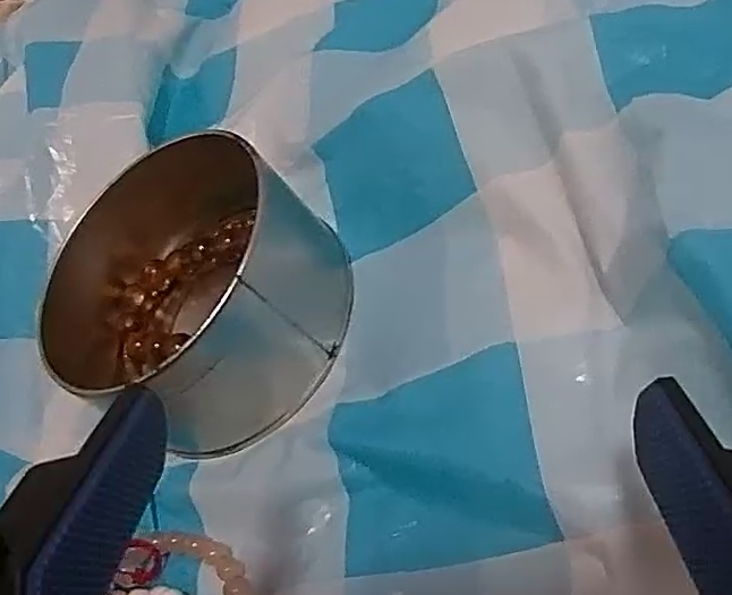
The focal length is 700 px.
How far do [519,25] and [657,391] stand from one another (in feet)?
0.53

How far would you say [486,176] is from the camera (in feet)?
0.68

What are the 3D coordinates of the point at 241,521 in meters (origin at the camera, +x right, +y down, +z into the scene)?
(-0.036, 0.066, 0.196)

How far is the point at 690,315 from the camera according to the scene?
0.480 feet

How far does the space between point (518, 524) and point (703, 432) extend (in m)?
0.07

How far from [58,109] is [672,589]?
309mm

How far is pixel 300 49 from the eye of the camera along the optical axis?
31.1cm

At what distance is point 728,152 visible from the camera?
154 millimetres

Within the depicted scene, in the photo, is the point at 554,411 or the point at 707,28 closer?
the point at 554,411

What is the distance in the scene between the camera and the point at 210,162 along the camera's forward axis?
0.775 ft

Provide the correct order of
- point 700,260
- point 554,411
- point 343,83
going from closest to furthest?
1. point 700,260
2. point 554,411
3. point 343,83

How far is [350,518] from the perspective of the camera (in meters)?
0.18

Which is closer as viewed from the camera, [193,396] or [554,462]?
[554,462]

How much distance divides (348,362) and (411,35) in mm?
148

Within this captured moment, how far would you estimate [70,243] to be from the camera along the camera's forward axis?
0.783 ft

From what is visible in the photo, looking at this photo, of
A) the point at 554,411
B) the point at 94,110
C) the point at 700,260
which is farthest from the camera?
the point at 94,110

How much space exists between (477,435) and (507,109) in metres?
0.10

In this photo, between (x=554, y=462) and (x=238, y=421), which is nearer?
(x=554, y=462)

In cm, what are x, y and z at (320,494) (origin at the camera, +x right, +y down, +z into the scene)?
(-1.3, 5.4, 18.5)

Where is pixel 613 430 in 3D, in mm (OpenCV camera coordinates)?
(57, 32, 153)

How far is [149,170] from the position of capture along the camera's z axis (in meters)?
0.24

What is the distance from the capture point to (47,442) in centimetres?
25.6
